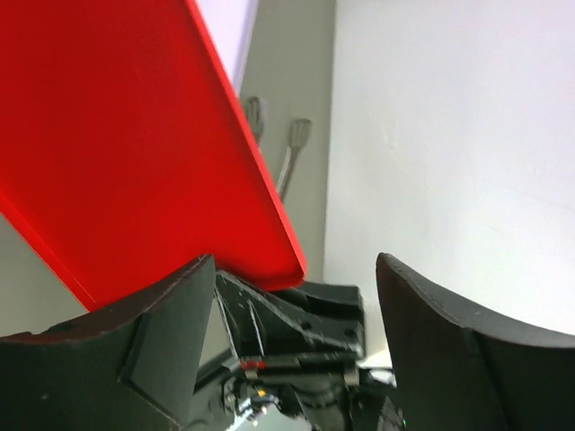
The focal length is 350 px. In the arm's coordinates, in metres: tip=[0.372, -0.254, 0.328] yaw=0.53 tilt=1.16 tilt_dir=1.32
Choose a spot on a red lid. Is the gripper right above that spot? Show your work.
Red lid: pixel (135, 174)
Going straight down, the gripper lands at: (88, 224)
Gap right in the picture ≈ 0.012 m
Gap up in the picture ≈ 0.034 m
Picture right, in the arm's axes = (cos(yaw), sin(yaw)) = (cos(0.53), sin(0.53)) = (0.863, 0.506)
Picture up, in the arm's axes = (-sin(yaw), cos(yaw)) = (-0.506, 0.863)
Move = gap right × picture right + gap up × picture up = 0.012 × (0.863, 0.506) + 0.034 × (-0.506, 0.863) = (-0.007, 0.035) m
Goal = tip + move = (0.372, -0.254) + (-0.007, 0.035) = (0.365, -0.219) m
Length of the move = √((-0.007)² + 0.035²) = 0.036 m
Lined up (within 0.02 m)? 0.036 ≥ 0.02, so no
